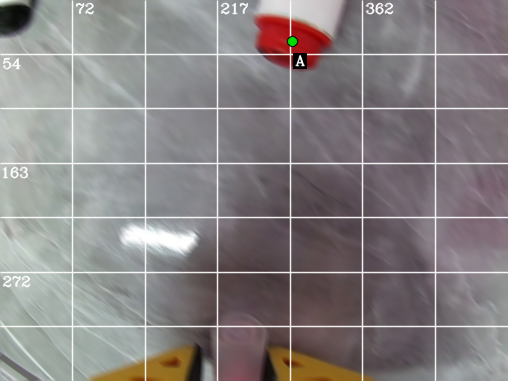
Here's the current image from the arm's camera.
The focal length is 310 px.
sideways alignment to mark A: Right 1 cm.
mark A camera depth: 5 cm.
